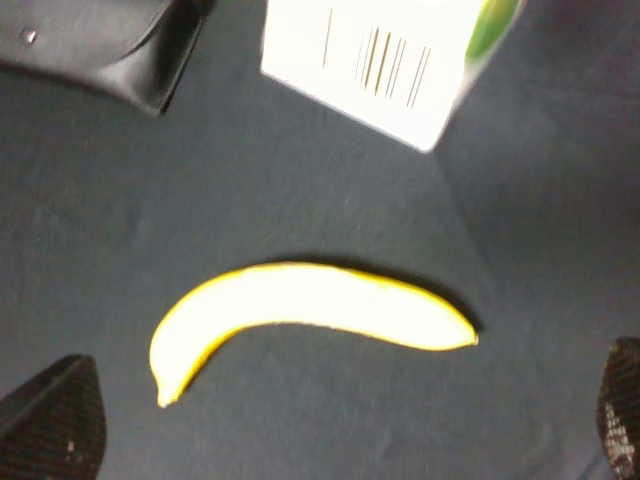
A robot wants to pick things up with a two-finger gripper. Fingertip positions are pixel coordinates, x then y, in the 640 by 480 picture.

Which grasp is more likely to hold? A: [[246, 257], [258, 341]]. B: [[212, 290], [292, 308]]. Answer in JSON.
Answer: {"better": "A", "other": "too_narrow"}

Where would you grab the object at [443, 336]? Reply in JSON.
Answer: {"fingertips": [[288, 245], [309, 344]]}

